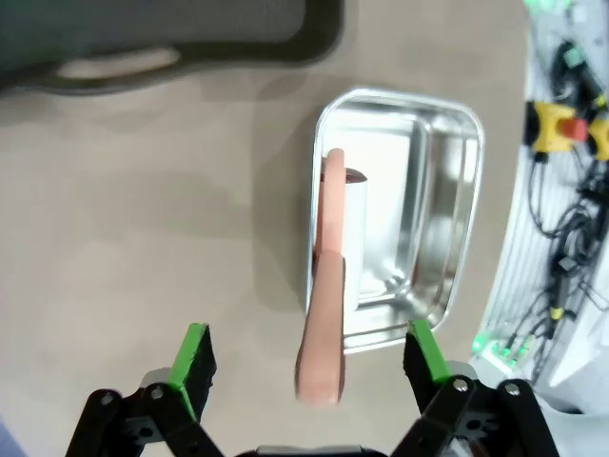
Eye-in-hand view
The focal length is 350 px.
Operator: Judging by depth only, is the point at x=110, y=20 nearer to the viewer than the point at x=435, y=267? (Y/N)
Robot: Y
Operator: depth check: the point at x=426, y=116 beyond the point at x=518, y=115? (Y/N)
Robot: N
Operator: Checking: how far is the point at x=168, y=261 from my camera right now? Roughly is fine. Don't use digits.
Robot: twenty-five centimetres
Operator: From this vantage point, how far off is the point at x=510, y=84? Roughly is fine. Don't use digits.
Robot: twenty-seven centimetres
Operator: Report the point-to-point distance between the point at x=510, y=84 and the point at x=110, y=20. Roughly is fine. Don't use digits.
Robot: thirty-five centimetres
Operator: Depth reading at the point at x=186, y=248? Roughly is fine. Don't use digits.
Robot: twenty-five centimetres
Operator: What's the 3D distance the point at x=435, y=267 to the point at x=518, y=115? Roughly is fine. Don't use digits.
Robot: eighteen centimetres
